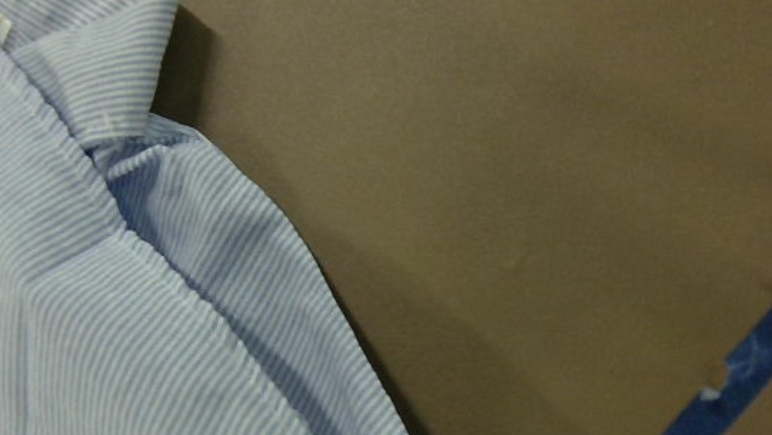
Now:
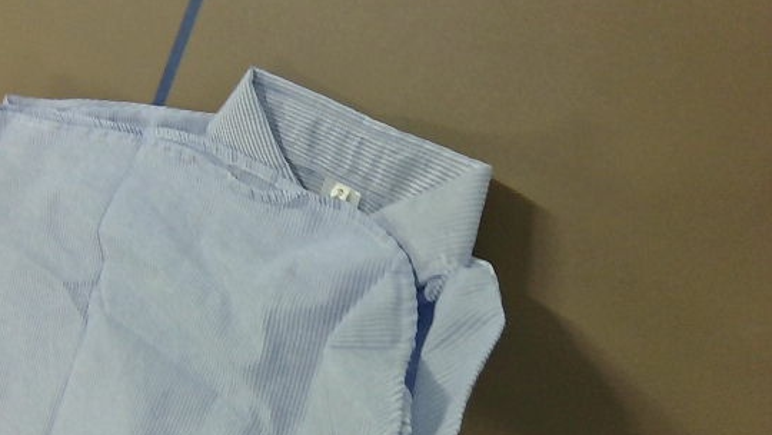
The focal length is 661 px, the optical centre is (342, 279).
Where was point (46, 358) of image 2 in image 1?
out of view
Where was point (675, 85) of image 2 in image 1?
out of view
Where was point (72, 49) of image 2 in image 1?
out of view
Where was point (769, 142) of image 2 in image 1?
out of view
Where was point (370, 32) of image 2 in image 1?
out of view
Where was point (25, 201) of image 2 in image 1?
out of view
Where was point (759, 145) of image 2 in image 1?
out of view
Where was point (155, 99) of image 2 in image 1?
out of view
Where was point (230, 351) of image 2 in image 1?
out of view
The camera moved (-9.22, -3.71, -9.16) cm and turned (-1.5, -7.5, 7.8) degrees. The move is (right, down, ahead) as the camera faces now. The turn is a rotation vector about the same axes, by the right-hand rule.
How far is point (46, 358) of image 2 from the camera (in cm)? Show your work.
Match in image 1: out of view, so can't triangulate
Estimated depth ≈ 43.1 cm
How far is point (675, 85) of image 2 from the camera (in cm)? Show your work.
Match in image 1: out of view, so can't triangulate
Estimated depth ≈ 27.1 cm
